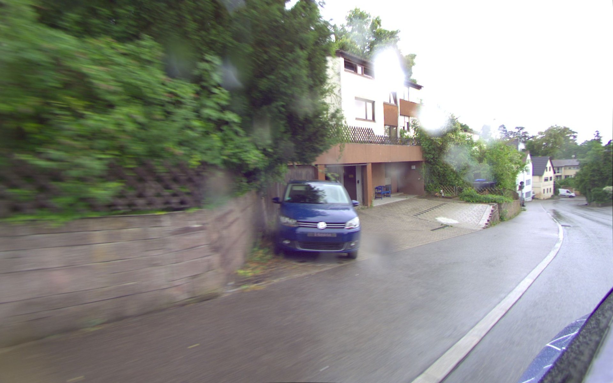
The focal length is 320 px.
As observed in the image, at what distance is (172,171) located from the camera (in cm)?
379

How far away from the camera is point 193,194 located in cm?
398

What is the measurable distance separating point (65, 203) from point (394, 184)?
20.8 meters

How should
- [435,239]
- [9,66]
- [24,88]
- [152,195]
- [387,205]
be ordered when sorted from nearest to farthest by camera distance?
[9,66], [24,88], [152,195], [435,239], [387,205]

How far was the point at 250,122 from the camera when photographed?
623 centimetres

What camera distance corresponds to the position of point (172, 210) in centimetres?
375

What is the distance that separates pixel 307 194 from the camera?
8264 mm

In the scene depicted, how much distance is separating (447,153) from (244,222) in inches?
760

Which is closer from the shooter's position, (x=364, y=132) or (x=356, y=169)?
(x=356, y=169)

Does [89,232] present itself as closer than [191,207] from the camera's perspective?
Yes

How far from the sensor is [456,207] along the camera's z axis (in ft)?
54.0

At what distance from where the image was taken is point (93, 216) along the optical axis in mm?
3165

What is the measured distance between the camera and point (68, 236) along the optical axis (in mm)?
3040

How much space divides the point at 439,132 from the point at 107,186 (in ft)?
69.5

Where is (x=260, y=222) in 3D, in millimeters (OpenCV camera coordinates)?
(-1100, 894, 8378)

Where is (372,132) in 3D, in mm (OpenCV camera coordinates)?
(4305, -3291, 19553)

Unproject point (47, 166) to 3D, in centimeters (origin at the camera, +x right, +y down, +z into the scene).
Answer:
(-215, -17, 267)

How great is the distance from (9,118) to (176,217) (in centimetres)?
199

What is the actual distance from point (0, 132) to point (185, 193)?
196cm

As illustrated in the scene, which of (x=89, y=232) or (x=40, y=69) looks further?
(x=89, y=232)

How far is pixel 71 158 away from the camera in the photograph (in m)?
3.07

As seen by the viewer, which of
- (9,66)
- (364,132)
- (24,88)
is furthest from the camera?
(364,132)

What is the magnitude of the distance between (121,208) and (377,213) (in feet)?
40.9
